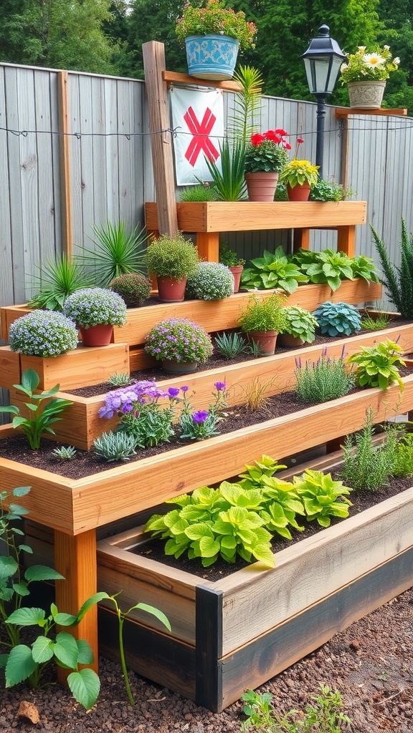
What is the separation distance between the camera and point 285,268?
472cm

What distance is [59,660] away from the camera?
7.83 feet

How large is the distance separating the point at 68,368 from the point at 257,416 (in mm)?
977

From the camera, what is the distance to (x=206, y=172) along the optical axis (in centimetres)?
455

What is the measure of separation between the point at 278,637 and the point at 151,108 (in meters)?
2.86

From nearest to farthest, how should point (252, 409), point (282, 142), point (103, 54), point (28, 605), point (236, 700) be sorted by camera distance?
1. point (236, 700)
2. point (28, 605)
3. point (252, 409)
4. point (282, 142)
5. point (103, 54)

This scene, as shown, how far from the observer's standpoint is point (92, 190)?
396 cm

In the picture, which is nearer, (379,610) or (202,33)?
(379,610)

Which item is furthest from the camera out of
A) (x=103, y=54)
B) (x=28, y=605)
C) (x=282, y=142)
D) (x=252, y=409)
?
(x=103, y=54)

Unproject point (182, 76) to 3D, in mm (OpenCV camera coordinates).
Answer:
(-136, -1647, 4148)

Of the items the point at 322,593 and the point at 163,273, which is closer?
the point at 322,593

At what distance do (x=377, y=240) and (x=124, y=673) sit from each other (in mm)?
3802

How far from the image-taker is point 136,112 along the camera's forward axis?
13.6ft

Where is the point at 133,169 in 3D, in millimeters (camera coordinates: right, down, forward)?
(-416, -1128, 4184)

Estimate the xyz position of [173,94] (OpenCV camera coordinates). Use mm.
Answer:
(-189, -1574, 4238)

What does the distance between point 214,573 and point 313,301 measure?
257cm

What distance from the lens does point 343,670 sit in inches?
109

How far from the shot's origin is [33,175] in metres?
3.64

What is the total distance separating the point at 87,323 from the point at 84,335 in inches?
4.2

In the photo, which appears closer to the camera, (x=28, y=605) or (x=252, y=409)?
(x=28, y=605)

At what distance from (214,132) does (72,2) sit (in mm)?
15039

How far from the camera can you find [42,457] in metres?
2.92

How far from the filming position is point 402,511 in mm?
3336
